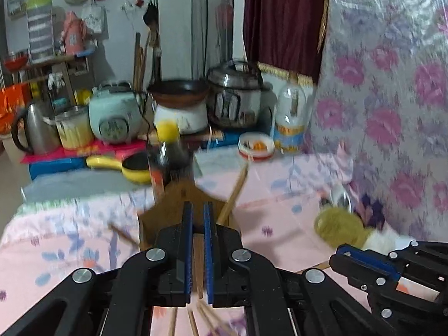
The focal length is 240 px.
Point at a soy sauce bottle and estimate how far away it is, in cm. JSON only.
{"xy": [170, 159], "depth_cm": 36.5}
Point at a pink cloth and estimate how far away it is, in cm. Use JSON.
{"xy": [48, 240], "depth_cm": 45.0}
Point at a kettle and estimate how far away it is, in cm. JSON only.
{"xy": [42, 136], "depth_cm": 83.6}
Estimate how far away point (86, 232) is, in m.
0.49
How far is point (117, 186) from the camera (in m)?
0.68
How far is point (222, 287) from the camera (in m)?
0.07
